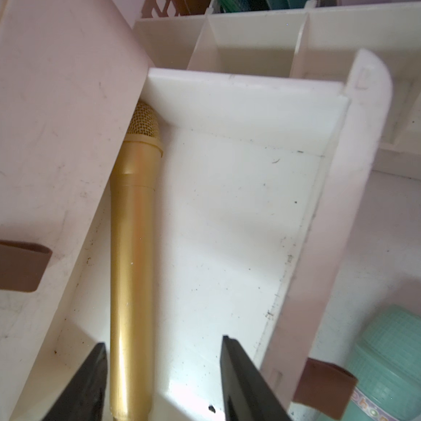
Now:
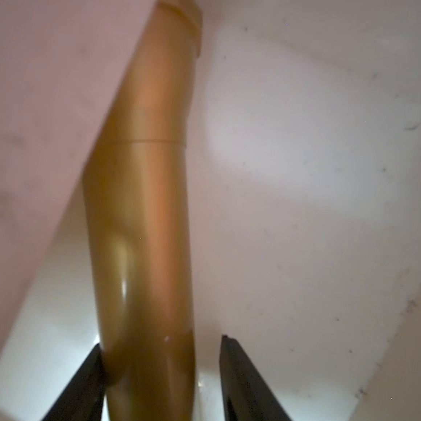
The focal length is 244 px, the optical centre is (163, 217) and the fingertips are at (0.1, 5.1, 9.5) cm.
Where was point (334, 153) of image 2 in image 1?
[237, 179]
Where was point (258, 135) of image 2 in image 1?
[200, 176]
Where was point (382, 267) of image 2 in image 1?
[270, 237]
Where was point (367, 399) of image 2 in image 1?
[271, 317]
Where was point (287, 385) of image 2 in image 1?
[225, 311]
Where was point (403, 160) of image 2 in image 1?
[273, 178]
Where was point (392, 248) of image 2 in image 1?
[274, 226]
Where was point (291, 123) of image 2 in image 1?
[215, 168]
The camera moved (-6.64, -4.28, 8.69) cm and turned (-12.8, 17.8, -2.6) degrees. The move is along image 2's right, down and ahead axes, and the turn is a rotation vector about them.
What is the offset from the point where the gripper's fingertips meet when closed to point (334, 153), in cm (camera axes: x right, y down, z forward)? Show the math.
Match in image 1: (237, 179)
Lens distortion: small
Without the rotation = (237, 179) rotated by (12.8, -17.8, 2.6) degrees = (164, 125)
Shift in x = 164 - 334 = -170 px
Pixels from centre = 164 - 163 = 1 px
Depth = (focal length · move right - pixels from centre · move ahead) / shift = (244 · (-6.64) - 1 · 8.69) / (-170) = (-1620.16 - 8.69) / (-170) = -1628.85 / (-170) = 9.6 cm
Right of the camera = (x - centre x) · depth / focal length = (334 - 163) · 9.6 / 244 = 6.7 cm
Down from the camera = (y - centre y) · depth / focal length = (153 - 217) · 9.6 / 244 = -2.5 cm
Offset = (right, down, depth) - fingertips = (6.7, -2.5, 9.6) - (0.1, 5.1, 9.5) = (6.6, -7.6, 0.1) cm
Between the fingers? no
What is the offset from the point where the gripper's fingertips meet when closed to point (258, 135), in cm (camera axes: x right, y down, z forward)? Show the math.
Match in image 1: (200, 176)
Lens distortion: small
Without the rotation = (200, 176) rotated by (12.8, -17.8, 2.6) degrees = (126, 116)
Shift in x = 126 - 258 = -132 px
Pixels from centre = 126 - 163 = -37 px
Depth = (focal length · move right - pixels from centre · move ahead) / shift = (244 · (-6.64) - (-37) · 8.69) / (-132) = (-1620.16 - (-321.53)) / (-132) = -1298.63 / (-132) = 9.8 cm
Right of the camera ≈ 3.8 cm
Down from the camera ≈ -3.1 cm
Offset = (right, down, depth) - fingertips = (3.8, -3.1, 9.8) - (0.1, 5.1, 9.5) = (3.7, -8.2, 0.3) cm
Between the fingers? no
